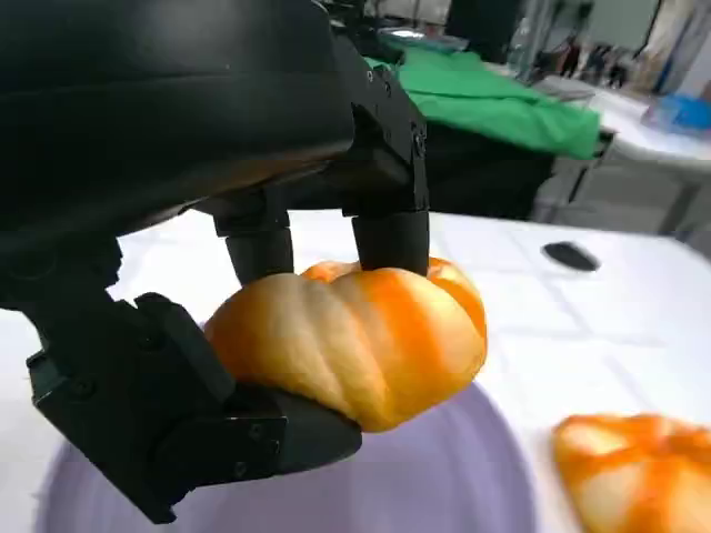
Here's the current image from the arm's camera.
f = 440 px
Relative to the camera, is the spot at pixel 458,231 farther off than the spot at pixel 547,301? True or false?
true
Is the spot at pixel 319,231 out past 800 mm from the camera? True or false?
false
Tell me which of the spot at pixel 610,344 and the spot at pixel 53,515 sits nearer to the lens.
the spot at pixel 53,515
